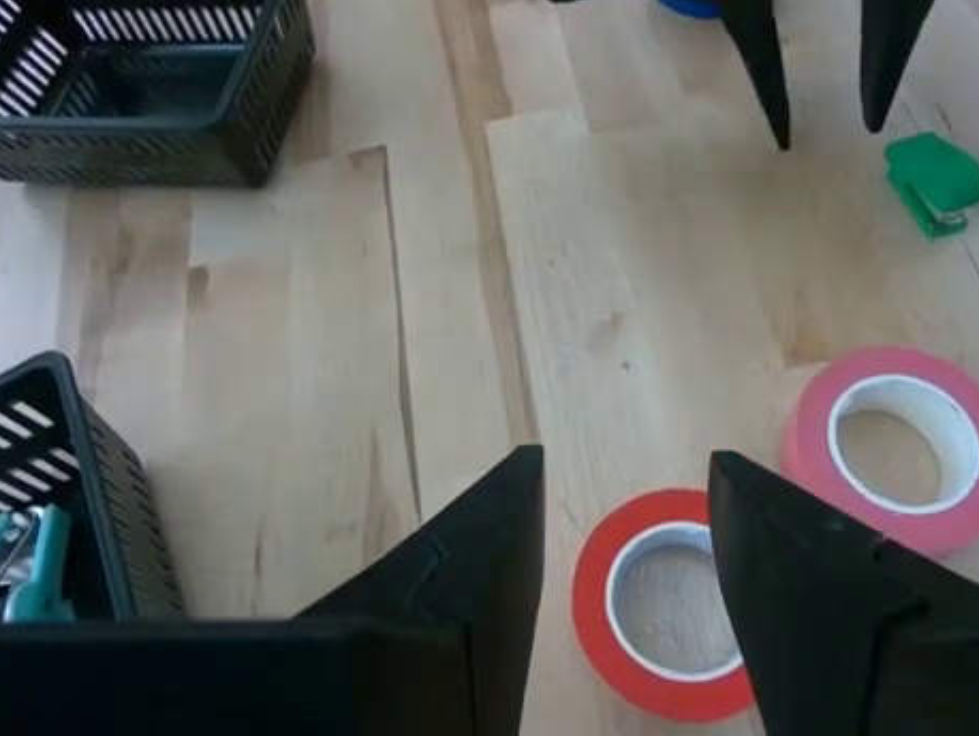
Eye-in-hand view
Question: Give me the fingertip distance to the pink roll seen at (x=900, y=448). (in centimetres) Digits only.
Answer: 15.0

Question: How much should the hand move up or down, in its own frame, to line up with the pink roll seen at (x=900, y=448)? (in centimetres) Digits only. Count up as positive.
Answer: -4.8

